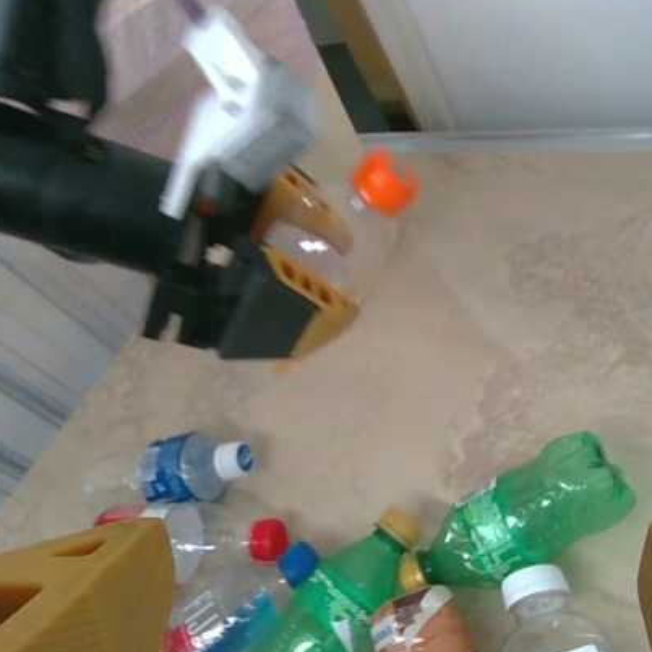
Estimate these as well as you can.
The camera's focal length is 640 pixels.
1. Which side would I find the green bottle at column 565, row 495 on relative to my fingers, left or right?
right
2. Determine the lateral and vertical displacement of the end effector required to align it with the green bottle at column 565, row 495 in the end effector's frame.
3.8in to the right; 7.9in down
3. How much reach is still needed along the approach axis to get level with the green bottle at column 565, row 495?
9.1in
